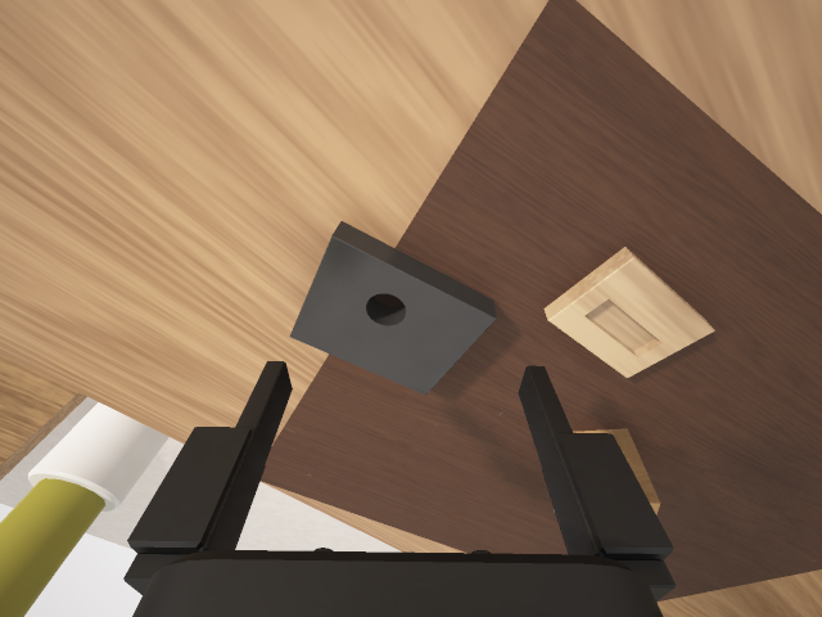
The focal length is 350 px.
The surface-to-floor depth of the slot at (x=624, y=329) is 0.5 cm.
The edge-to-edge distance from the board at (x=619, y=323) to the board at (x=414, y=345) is 2.8 cm.
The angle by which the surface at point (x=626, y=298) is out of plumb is 90 deg.
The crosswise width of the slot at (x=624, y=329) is 1.4 cm.
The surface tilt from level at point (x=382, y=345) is 0 deg.
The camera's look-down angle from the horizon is 52 deg.
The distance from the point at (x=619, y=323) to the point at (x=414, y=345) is 10.8 cm.
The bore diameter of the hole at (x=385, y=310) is 2.1 cm.
